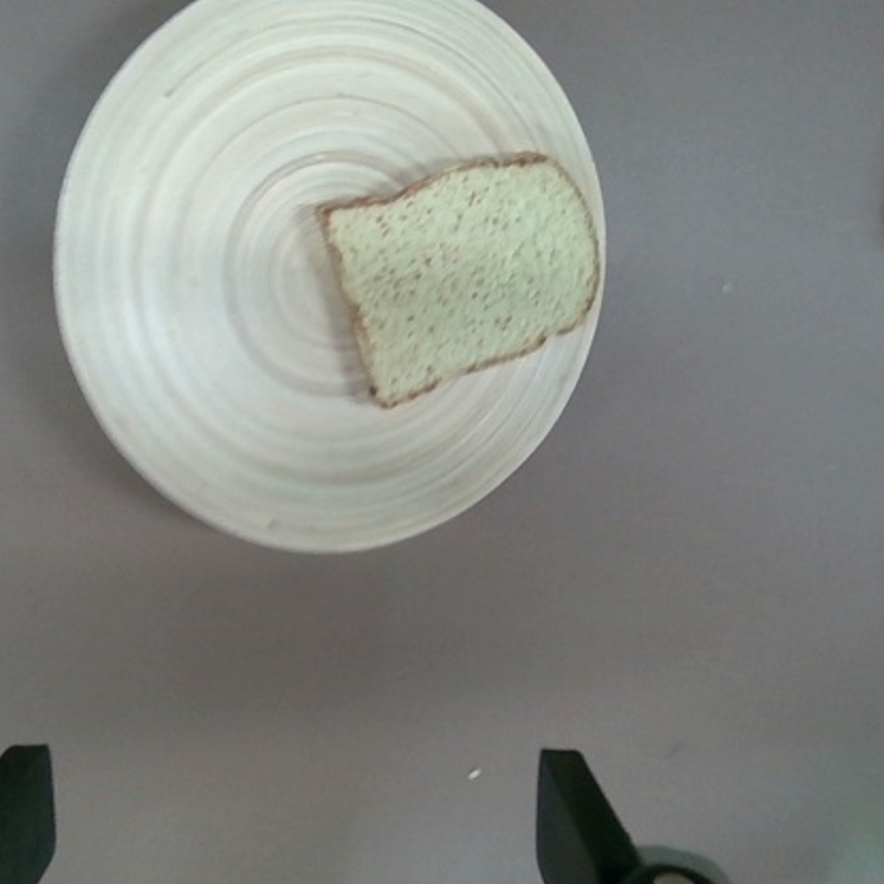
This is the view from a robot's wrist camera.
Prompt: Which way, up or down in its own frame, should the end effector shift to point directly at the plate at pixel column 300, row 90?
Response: up

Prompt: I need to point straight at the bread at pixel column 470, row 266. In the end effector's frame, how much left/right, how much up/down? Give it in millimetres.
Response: 79 mm right and 159 mm up

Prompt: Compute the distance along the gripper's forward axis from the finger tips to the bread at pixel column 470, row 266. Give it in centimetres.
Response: 30.9 cm

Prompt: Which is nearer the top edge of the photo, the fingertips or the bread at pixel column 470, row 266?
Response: the bread at pixel column 470, row 266

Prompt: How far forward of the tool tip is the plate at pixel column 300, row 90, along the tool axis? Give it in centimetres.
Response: 28.1 cm

